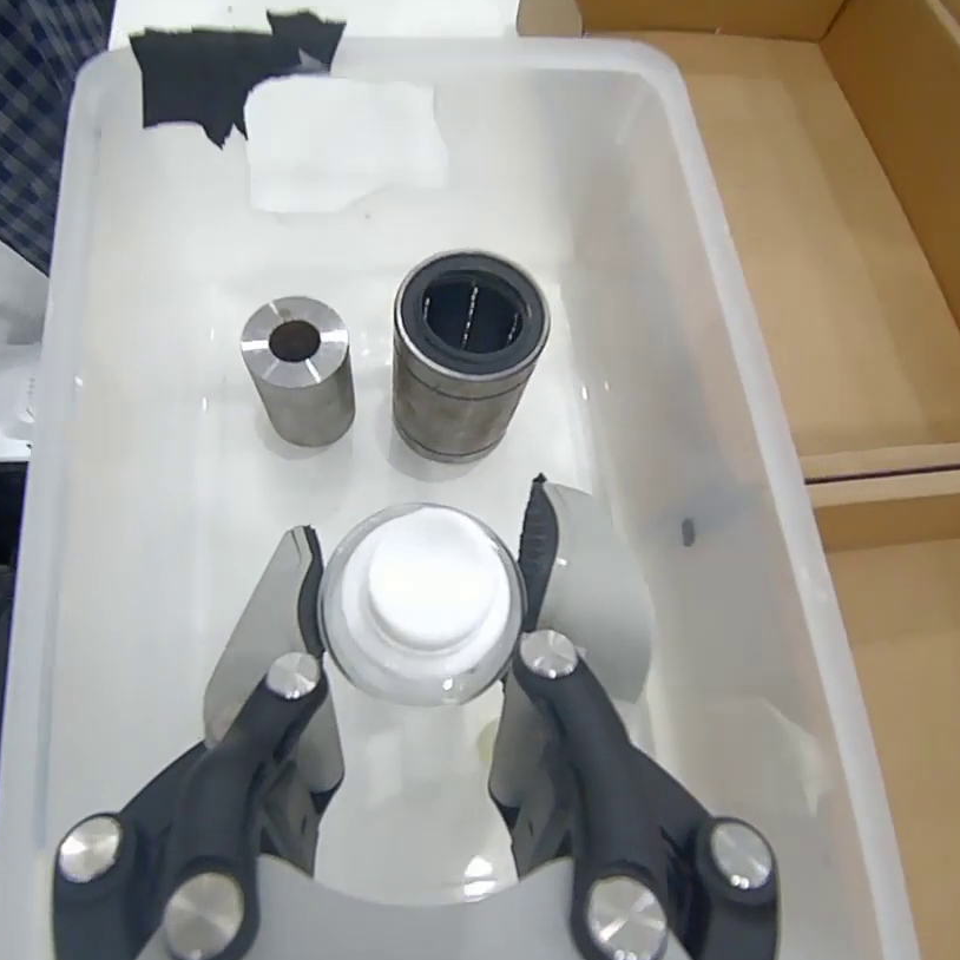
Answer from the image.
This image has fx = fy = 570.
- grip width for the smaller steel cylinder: 1.4 inches
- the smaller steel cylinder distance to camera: 7.8 inches
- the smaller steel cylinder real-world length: 2.3 inches
